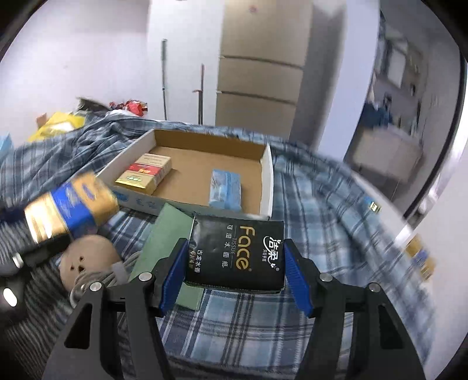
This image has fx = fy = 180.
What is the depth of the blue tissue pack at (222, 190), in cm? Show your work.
True size ≈ 4.2 cm
Endpoints: (210, 189), (241, 192)
Size in pixels = √((241 - 210)² + (192 - 189)²) = 31 px
Distance = focal length × true size / size in pixels = 180 × 4.2 / 31 = 24.4 cm
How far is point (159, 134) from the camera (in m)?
0.34
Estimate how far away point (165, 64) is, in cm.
133.2
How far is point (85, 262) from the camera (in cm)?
13.5
